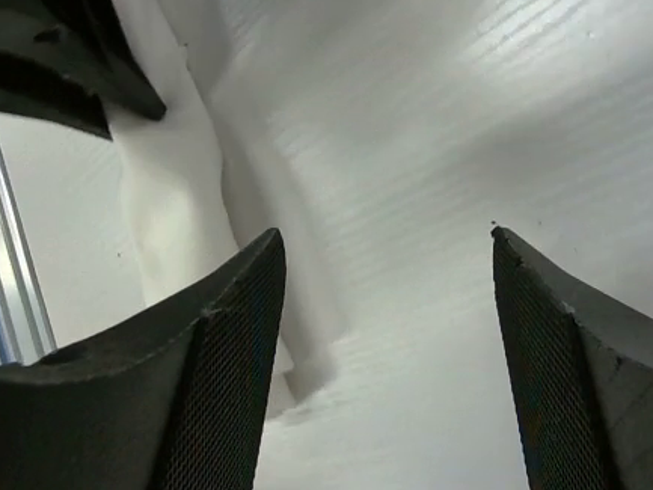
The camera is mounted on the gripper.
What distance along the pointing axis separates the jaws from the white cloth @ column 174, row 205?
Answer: 6.7 cm or so.
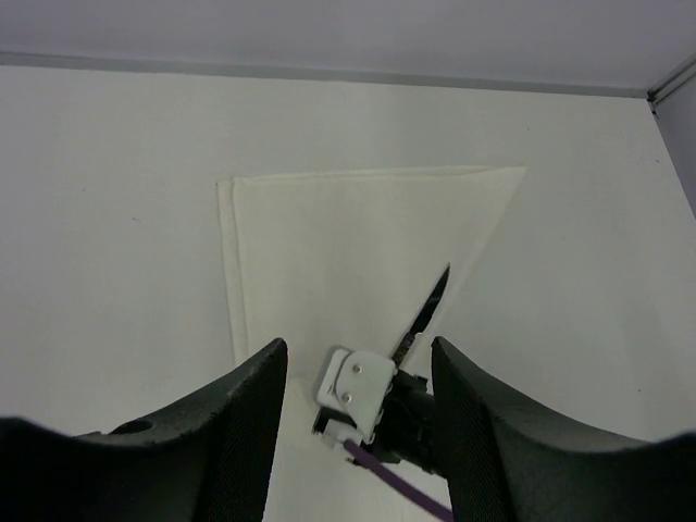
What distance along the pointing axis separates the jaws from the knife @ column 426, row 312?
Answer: 22.9 cm or so.
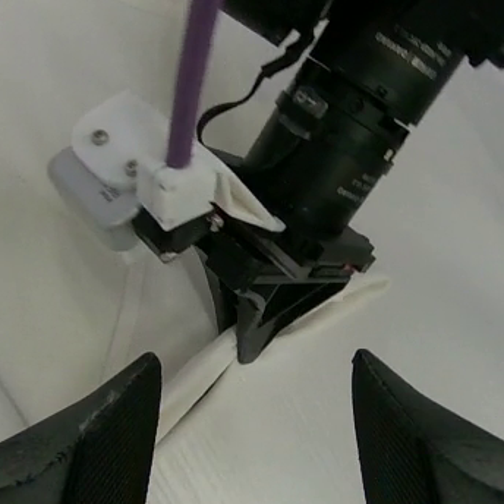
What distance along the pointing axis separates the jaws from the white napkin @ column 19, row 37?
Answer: 26.2 cm or so.
